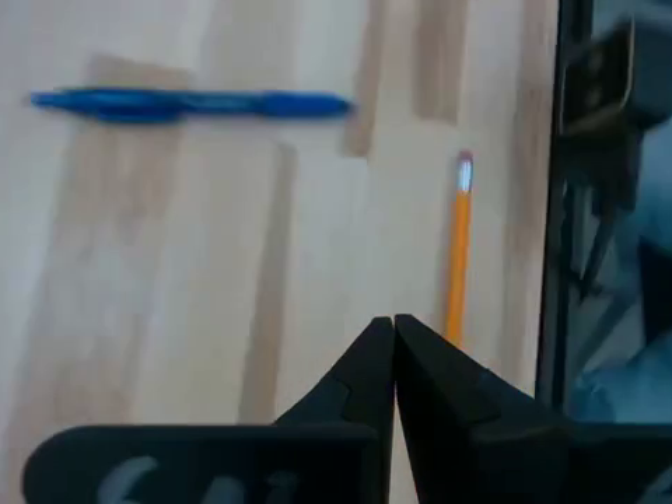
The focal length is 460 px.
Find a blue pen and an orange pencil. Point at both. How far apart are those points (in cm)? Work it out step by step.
Blue pen: at (192, 101), depth ≈ 20.0 cm
Orange pencil: at (459, 252), depth ≈ 22.0 cm
Gap in the image plane ≈ 14.0 cm
Depth gap = 22.0 − 20.0 = 2.0 cm
Total distance = √(gap in the image plane² + depth gap²) = √(14.0² + 2.0²) = 14.1 cm
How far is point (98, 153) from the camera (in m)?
0.195
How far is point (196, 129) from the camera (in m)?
0.204
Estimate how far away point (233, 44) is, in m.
0.212
